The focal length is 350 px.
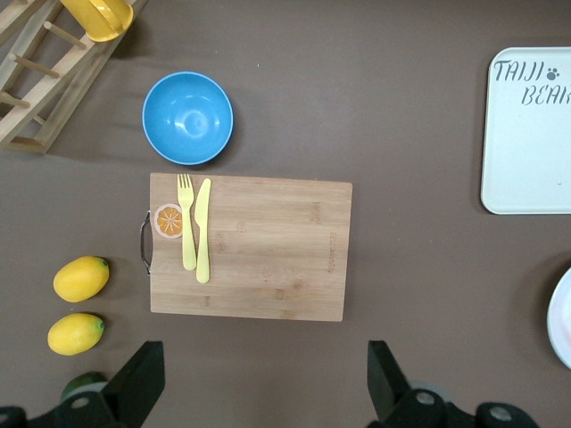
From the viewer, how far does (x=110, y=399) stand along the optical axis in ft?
0.369

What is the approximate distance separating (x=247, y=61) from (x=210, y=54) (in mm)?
61

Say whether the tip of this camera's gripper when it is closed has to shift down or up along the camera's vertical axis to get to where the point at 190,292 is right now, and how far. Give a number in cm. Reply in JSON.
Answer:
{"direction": "down", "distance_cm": 6.3}

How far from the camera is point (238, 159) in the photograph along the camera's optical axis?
0.570 m

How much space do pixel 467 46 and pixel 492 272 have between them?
378mm

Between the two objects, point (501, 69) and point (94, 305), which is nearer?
point (501, 69)

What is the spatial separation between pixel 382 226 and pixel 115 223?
452mm

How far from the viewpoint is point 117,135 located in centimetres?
56.4

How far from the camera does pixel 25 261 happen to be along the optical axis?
590 mm

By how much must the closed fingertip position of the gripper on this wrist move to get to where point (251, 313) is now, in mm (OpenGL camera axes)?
(-53, -100, -422)

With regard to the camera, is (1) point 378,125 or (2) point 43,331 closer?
(1) point 378,125

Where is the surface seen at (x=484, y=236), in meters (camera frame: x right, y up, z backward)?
(0.337, -0.032, -0.589)

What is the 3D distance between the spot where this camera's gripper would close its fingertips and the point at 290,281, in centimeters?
41.8

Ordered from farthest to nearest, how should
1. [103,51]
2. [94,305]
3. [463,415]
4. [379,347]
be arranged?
[94,305] → [103,51] → [379,347] → [463,415]

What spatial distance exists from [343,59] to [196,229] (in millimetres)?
364

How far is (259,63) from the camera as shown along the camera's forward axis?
551mm

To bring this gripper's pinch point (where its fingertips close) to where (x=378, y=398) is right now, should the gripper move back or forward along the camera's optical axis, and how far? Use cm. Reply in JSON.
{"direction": "back", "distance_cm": 3.4}

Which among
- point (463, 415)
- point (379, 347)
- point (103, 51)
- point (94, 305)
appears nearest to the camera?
point (463, 415)

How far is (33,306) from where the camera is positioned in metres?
0.600

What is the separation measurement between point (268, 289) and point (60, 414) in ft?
1.597

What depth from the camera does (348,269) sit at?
0.595m

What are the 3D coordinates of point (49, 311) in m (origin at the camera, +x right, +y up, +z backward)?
(-0.419, -0.165, -0.601)

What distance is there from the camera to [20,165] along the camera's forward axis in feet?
1.868

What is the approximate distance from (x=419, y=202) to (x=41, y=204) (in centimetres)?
63.8

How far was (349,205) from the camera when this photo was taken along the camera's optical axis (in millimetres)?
566

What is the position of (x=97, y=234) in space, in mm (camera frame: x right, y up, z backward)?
(-325, -29, -585)
